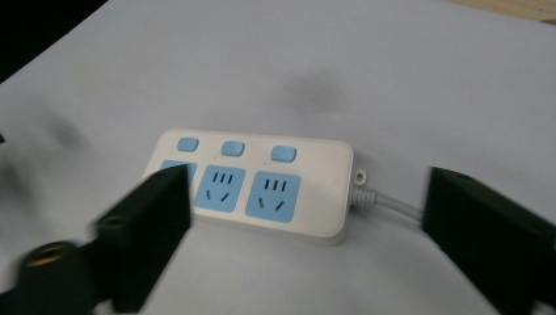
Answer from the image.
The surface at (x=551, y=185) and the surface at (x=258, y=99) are 23.1 cm apart.
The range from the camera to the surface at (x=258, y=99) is 28.2 cm.
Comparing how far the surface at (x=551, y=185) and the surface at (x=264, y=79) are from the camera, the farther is the surface at (x=264, y=79).
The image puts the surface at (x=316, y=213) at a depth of 18.5 cm.
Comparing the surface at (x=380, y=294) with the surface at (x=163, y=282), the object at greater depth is the surface at (x=163, y=282).
